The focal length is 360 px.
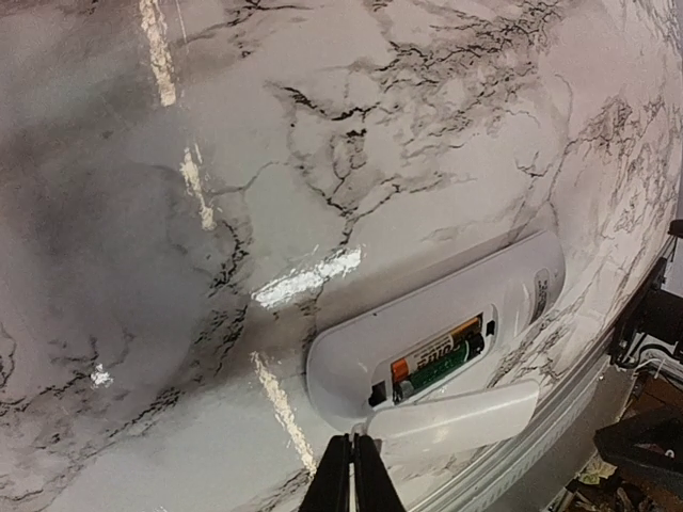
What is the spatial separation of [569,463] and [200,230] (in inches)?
25.49

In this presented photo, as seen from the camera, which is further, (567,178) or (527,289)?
(567,178)

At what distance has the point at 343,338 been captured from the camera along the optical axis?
0.377 ft

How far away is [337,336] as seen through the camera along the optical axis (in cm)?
11.5

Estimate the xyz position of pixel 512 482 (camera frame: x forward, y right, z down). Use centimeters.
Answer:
(30.1, 17.1, 22.8)

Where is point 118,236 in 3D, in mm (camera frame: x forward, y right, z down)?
(80, -59, -7)

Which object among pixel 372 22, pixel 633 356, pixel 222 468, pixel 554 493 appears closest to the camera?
pixel 372 22

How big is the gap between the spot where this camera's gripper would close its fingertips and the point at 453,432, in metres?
0.031

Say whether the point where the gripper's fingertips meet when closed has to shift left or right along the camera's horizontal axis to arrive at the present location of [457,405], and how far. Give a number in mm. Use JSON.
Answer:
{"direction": "right", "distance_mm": 30}

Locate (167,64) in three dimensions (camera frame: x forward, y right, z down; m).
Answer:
(0.073, -0.045, -0.050)

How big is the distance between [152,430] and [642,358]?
51.9 cm

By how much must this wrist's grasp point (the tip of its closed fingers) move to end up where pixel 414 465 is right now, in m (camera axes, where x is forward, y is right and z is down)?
(0.091, 0.037, 0.063)

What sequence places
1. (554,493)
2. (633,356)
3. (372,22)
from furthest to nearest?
(554,493)
(633,356)
(372,22)

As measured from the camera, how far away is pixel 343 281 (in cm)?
11.9

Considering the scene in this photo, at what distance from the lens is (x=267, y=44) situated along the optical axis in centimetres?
8.3

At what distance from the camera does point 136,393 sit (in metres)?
0.093

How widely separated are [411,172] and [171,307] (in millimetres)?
88

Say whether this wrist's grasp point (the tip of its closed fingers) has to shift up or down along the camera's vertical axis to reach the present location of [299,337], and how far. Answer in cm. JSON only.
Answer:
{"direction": "up", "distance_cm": 2.8}

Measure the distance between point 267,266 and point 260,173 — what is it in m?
0.027

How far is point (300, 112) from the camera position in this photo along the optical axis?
0.310 feet

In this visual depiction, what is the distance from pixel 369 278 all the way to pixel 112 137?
92 millimetres

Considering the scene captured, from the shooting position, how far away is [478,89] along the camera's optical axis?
0.124 m

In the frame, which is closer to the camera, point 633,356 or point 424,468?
point 424,468

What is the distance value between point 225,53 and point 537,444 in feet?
1.268

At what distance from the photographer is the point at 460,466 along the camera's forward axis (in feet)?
0.715

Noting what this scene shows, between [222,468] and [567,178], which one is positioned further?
[567,178]

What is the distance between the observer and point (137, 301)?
8.7cm
